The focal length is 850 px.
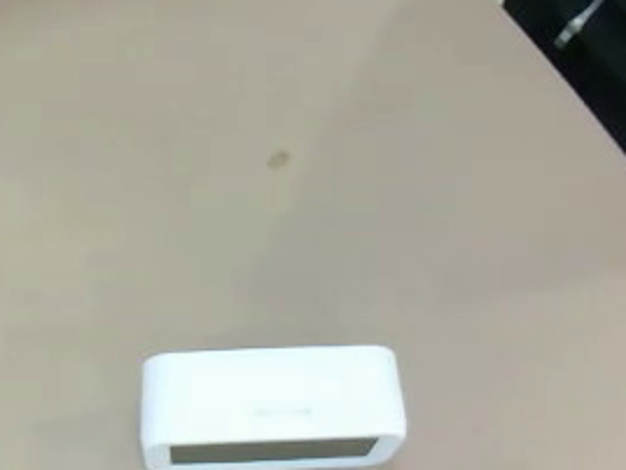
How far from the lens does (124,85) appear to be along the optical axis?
0.592 m

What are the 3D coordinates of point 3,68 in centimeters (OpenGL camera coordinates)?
(-22.4, 12.6, -58.9)

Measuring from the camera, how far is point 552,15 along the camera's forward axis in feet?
2.531

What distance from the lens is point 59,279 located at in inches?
20.09

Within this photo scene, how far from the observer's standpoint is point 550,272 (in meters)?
0.558

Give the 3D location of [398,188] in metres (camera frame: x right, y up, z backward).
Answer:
(0.058, 0.032, -0.575)

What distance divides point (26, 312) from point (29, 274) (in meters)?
0.026

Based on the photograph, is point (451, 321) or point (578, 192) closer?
point (451, 321)

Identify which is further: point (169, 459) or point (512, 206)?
point (512, 206)

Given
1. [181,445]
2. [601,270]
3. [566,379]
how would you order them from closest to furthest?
[181,445] → [566,379] → [601,270]

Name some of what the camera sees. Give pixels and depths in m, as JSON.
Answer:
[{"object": "table", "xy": [17, 150], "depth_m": 0.554}, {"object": "bare white clock", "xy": [272, 410], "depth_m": 0.411}]

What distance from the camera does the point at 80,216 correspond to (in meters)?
0.535

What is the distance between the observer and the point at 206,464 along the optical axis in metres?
0.447

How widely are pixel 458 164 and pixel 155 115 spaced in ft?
0.704

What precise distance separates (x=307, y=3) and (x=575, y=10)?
0.258 metres

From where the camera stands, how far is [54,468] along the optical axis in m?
0.451

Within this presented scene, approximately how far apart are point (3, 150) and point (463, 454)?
0.362 metres

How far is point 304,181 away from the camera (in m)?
0.568
